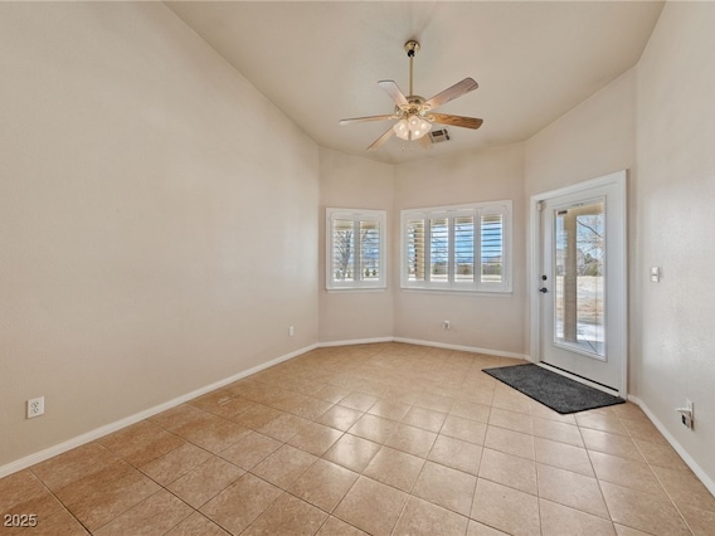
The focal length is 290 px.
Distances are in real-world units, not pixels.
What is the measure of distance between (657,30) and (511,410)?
10.5 feet

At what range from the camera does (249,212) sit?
338 centimetres

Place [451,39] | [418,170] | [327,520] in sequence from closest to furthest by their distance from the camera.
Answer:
[327,520] → [451,39] → [418,170]

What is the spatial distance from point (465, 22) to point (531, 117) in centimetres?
177

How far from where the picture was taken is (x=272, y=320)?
12.2 feet

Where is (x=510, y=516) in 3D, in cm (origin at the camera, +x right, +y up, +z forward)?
(77, -124, 144)

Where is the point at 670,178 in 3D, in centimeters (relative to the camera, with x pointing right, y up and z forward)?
(223, 64, 201)

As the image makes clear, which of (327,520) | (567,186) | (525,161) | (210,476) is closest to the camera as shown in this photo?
(327,520)

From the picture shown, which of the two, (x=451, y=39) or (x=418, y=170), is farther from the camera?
(x=418, y=170)

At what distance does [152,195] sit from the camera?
2.45m

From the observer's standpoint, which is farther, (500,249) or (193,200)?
(500,249)

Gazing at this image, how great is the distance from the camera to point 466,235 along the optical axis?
438 cm

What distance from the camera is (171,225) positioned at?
259 centimetres

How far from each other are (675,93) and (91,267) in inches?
166

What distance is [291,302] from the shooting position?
4.03m

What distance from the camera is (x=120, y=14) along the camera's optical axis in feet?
7.27

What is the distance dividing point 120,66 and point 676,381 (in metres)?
4.52

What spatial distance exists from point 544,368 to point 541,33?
3463 mm

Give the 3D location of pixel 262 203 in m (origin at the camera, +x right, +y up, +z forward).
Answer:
(-1.12, 0.77, 3.55)

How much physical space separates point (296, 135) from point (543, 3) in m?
2.98

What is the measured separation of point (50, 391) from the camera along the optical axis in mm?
1952

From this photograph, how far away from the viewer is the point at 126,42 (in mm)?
2258

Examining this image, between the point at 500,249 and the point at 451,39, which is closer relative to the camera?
the point at 451,39
